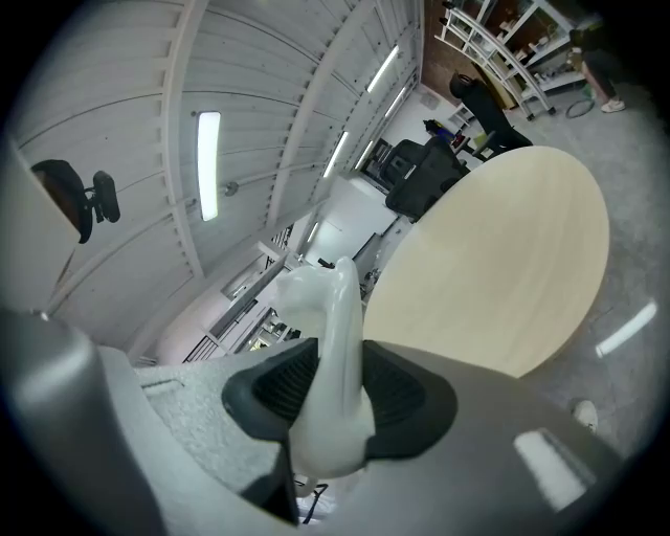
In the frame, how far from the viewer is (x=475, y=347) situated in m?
0.201

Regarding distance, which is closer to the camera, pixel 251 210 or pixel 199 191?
pixel 199 191

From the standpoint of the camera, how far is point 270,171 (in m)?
2.244

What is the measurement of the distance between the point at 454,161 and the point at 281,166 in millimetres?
2642

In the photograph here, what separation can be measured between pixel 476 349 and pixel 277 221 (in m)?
3.953

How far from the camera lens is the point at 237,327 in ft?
20.202

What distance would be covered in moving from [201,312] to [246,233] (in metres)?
5.575

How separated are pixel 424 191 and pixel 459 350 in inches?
33.12

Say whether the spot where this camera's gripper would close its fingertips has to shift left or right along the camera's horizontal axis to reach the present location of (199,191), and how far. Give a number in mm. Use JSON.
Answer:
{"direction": "left", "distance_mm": 1284}

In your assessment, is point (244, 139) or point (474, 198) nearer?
point (474, 198)

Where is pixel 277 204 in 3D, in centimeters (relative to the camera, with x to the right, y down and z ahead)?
(-123.7, -117.8, 293.0)

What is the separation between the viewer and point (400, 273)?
2.293 ft

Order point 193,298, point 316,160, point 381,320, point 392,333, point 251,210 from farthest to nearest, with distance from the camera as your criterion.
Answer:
point 316,160 → point 251,210 → point 193,298 → point 381,320 → point 392,333

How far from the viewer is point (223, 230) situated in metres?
2.208

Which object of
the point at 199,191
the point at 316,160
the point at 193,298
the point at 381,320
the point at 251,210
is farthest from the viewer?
the point at 316,160

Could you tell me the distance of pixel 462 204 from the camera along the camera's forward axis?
526 mm

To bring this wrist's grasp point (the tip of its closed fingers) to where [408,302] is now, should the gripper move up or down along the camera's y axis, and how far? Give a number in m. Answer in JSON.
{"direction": "down", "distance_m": 0.074}

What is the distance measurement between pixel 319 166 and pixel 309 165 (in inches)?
22.87

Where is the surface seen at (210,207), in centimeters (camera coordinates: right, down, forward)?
(-134.7, -58.5, 133.8)

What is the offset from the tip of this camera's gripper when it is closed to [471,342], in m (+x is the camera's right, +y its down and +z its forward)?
(0.237, 0.085, 0.107)

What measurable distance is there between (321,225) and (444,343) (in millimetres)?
5468

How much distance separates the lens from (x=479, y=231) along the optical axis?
357 millimetres

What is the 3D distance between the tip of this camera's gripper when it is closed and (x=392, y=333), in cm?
42.3

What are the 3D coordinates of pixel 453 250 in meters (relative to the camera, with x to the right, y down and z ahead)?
(0.355, -0.041, 0.435)

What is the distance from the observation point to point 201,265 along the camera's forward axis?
6.975 ft

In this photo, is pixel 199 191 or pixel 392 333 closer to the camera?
pixel 392 333

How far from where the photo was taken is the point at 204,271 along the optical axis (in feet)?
7.028
